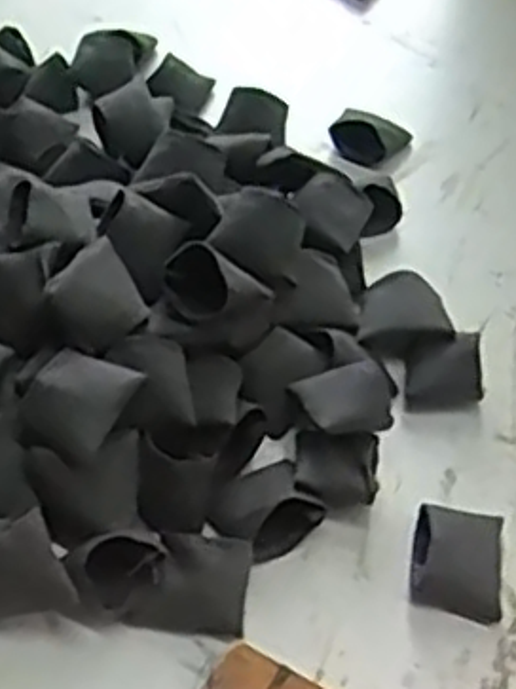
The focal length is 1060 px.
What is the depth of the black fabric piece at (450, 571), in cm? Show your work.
Endpoints: (456, 509), (457, 616)
Physical size ≈ 4.2 cm
Size in pixels = √((457 - 456)² + (616 - 509)²) = 107 px
Distance = focal length × physical size / size in pixels = 1060 × 4.2 / 107 = 41.6 cm
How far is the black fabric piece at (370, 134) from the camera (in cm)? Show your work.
Endpoints: (331, 123), (398, 154)
Physical size ≈ 4.2 cm
Size in pixels = √((398 - 331)² + (154 - 123)²) = 74 px
Distance = focal length × physical size / size in pixels = 1060 × 4.2 / 74 = 60.2 cm
